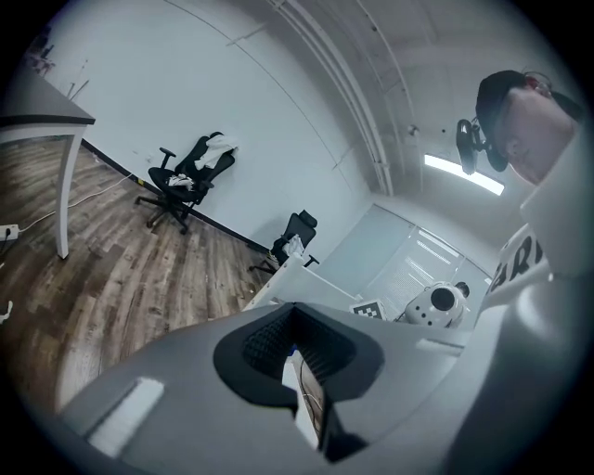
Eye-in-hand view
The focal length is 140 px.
what is distance of point (167,196) to the camera
(Unit: centimeters) Digits only.
118
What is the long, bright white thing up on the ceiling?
It's a ceiling light.
How much distance separates the camera from the chair seen at (298,228) in centimeters? Digits only.
215
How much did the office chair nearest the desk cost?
I can't tell what the chair cost just by looking at it.
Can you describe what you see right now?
I see a room with a wood-look floor and pale walls, two black office chairs with cloth on them, part of a desk on the left, and a person in a dark cap on the right, with gripper parts in the foreground.
Report the depth value at point (170,171). (Unit: centimeters) Digits only.
117
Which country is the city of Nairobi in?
Kenya
